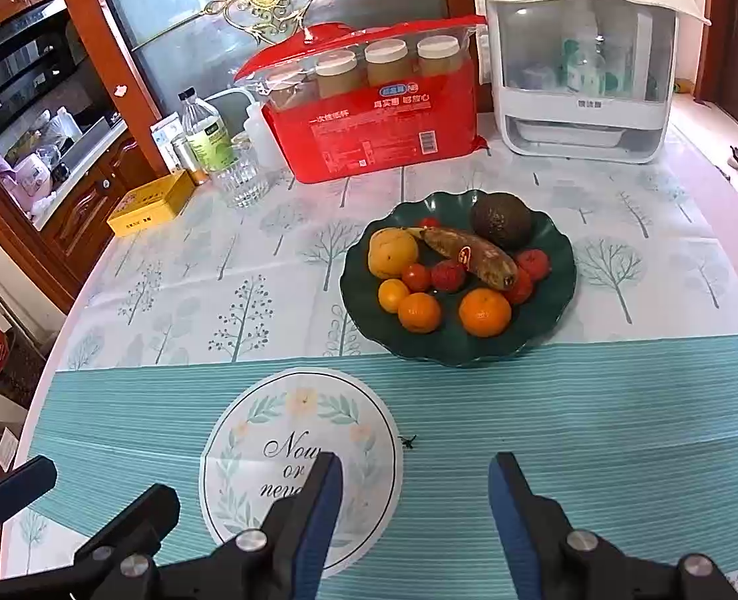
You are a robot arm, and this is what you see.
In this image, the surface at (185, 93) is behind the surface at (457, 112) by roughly ninety-three millimetres.
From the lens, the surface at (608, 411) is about two hundred ninety-four millimetres away.
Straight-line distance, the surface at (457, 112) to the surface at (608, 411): four hundred thirty-five millimetres.
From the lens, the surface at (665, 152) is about five hundred five millimetres away.
